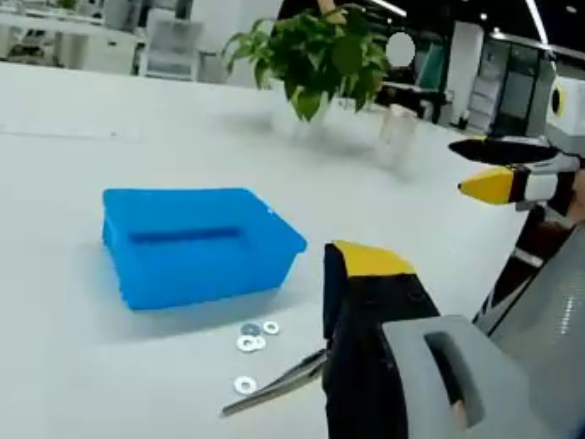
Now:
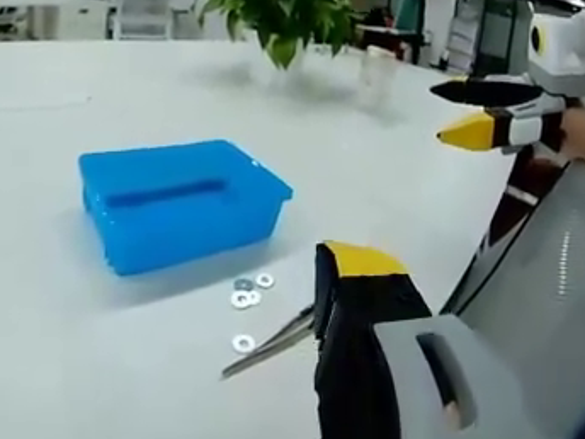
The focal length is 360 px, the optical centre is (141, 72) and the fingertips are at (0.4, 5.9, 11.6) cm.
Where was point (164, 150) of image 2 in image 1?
[185, 193]
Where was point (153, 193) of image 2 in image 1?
[172, 234]
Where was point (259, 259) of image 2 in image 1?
[267, 307]
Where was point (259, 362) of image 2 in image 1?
[259, 404]
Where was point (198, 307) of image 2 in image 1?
[204, 347]
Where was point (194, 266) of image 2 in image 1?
[205, 307]
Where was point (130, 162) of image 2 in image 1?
[151, 201]
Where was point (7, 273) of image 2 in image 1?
[19, 295]
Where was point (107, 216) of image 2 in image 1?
[126, 252]
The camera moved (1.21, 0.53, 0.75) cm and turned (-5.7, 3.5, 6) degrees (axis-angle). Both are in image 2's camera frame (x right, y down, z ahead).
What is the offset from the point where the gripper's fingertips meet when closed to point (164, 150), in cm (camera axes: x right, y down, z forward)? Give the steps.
In image 1: (185, 193)
Lens distortion: small
With the camera's turn undone = (185, 193) rotated by (5.7, -3.5, -6) degrees = (172, 150)
Parallax in x = 172 − 164 = 8 px, too small to triangulate
Depth by eye ≈ 35.4 cm
Right of the camera = (x − centre x) × depth ÷ focal length = (164 − 141) × 35.4 ÷ 360 = 2.3 cm
Down from the camera = (y − centre y) × depth ÷ focal length = (150 − 72) × 35.4 ÷ 360 = 7.7 cm
Offset = (right, down, depth) − fingertips = (2.3, 7.7, 35.4) − (0.4, 5.9, 11.6) = (1.9, 1.8, 23.8) cm
Between the fingers? no
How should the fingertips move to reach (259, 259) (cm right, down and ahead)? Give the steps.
In image 1: (267, 307)
Lens distortion: too large to triangulate
Depth by eye ≈ 26.8 cm
Right of the camera ≈ 10.2 cm
Down from the camera ≈ 16.1 cm
Offset = (right, down, depth) − fingertips = (10.2, 16.1, 26.8) − (0.4, 5.9, 11.6) = (9.8, 10.2, 15.2) cm
Between the fingers? no
